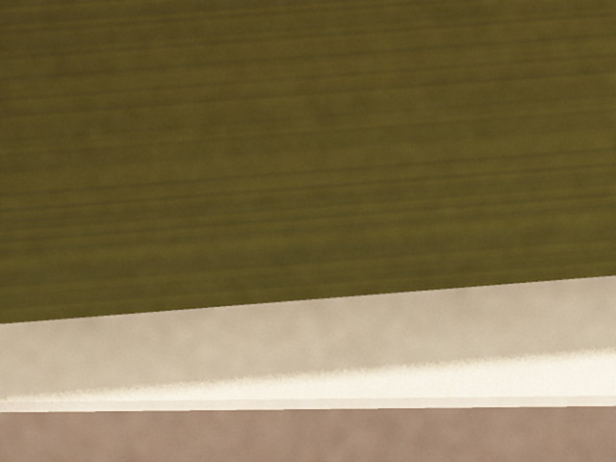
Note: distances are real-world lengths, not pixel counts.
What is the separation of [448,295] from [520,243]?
2.8 cm

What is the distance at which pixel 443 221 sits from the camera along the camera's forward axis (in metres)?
0.400

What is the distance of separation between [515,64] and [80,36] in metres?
0.126

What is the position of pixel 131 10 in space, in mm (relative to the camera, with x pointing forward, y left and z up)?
(370, 50, 63)

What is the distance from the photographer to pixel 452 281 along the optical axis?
1.336ft

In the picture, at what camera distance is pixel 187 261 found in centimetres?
39.9

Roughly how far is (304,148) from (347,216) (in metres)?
0.025

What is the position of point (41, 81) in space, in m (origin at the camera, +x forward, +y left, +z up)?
(0.376, 0.077, 0.043)

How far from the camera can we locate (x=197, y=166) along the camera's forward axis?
38.8cm

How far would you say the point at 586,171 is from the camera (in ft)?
1.301

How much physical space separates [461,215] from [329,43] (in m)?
0.068

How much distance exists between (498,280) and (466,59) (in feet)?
0.237

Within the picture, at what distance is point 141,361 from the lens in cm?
37.5

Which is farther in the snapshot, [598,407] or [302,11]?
[302,11]

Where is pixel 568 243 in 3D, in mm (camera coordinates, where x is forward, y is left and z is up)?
(405, -81, -4)

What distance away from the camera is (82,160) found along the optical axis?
0.385 m

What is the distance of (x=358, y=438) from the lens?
13.78 inches

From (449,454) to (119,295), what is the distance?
0.116m

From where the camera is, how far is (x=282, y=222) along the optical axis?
0.396 meters

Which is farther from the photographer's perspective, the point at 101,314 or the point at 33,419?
the point at 101,314

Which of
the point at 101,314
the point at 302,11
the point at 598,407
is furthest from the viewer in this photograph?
the point at 101,314

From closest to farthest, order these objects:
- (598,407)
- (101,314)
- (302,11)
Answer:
(598,407) < (302,11) < (101,314)
